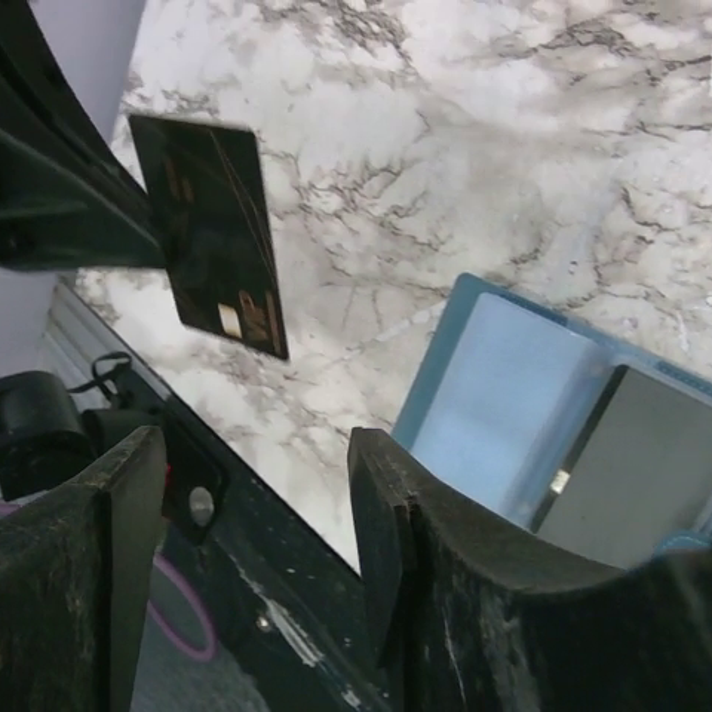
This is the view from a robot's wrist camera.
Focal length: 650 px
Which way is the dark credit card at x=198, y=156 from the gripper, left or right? Left
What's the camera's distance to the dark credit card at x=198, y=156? 19.5 cm
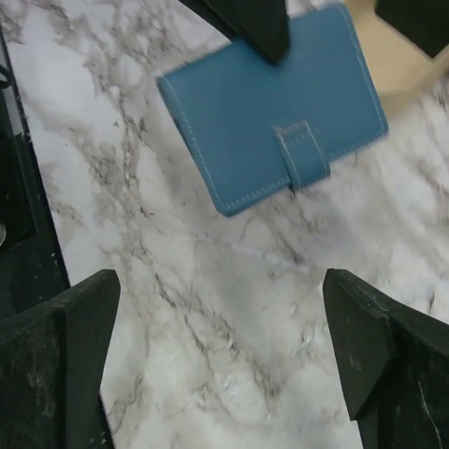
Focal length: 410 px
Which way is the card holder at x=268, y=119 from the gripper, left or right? Right
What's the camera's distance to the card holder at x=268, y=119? 20.3 cm
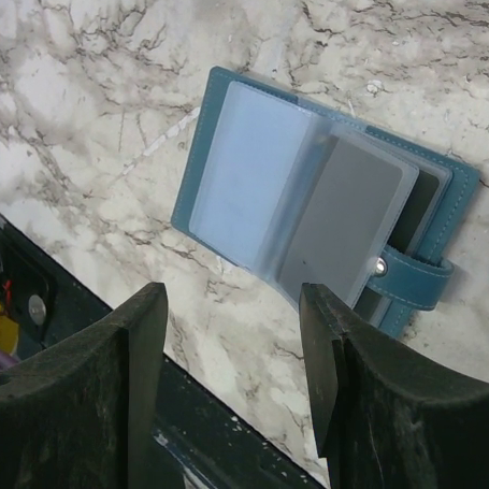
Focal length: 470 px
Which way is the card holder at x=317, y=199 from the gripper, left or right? Right
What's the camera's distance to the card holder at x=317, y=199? 23.3 cm
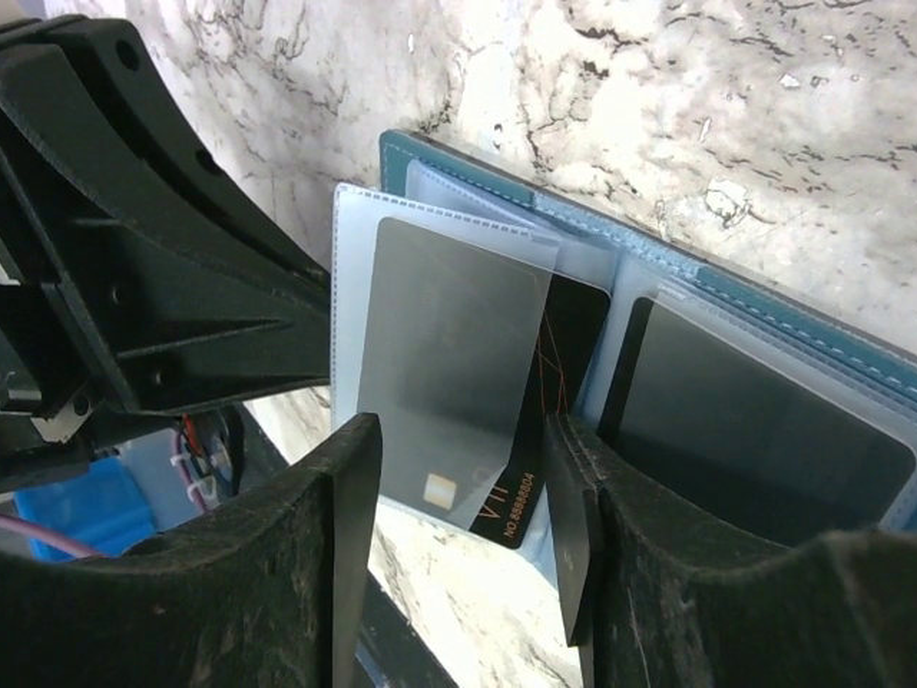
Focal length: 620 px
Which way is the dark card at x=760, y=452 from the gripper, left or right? Right
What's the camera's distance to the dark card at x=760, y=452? 10.9 cm
